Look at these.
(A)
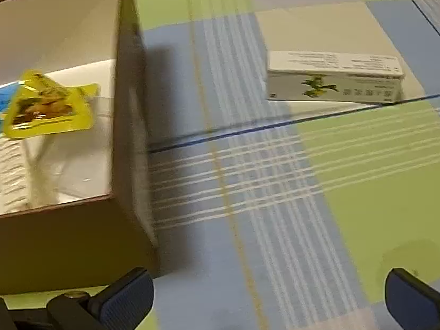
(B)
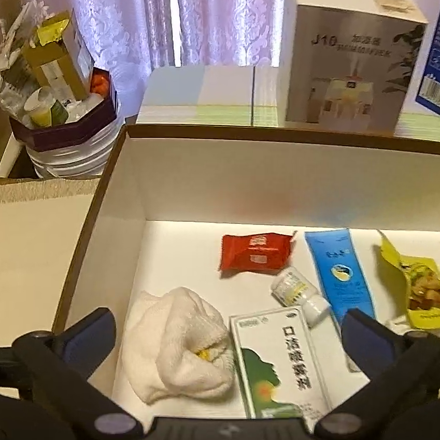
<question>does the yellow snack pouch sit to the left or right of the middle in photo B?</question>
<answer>right</answer>
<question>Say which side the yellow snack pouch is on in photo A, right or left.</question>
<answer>left</answer>
